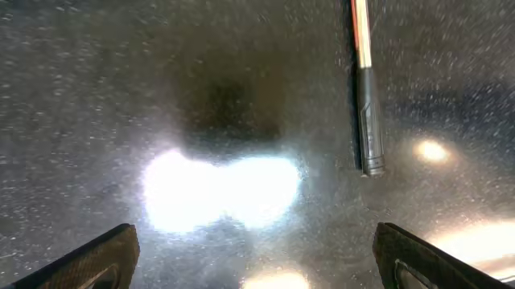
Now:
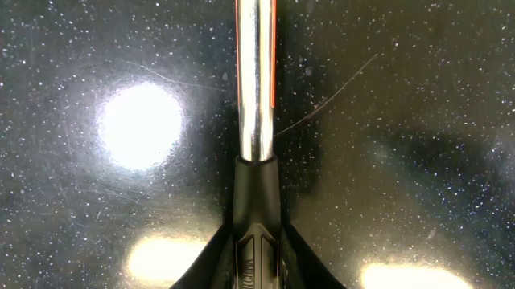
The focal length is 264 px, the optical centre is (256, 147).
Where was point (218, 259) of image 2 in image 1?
on the gripper
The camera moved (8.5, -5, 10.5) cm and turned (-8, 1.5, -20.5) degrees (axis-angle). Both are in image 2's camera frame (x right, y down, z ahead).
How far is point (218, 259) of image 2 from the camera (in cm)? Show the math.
Same point in image 1: it moves with the camera, so can't triangulate
Depth by eye ≈ 7.1 cm
